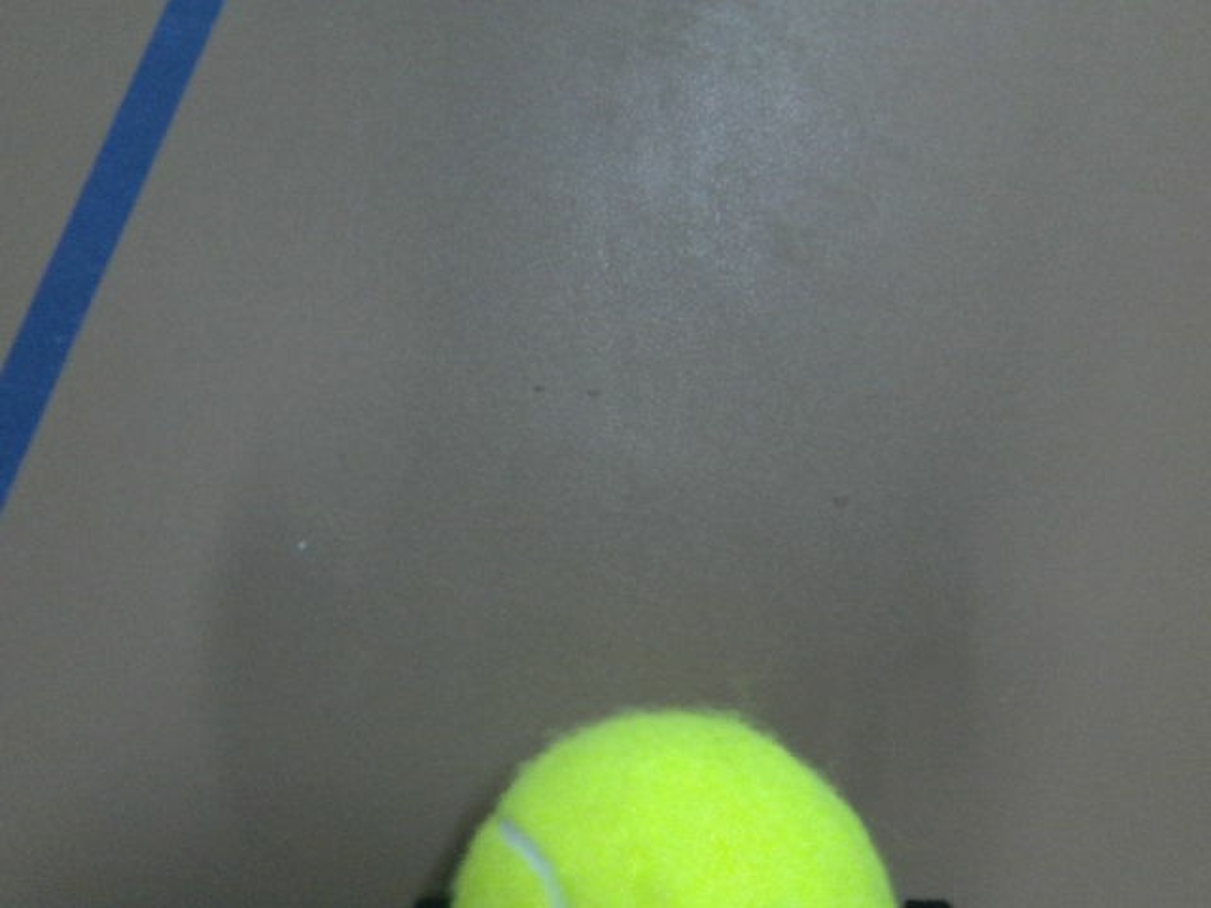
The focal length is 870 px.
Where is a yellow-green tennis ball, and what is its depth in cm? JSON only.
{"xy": [674, 808], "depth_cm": 13.1}
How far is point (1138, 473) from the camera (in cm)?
19.0
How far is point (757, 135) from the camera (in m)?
0.186
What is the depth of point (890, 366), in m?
0.185
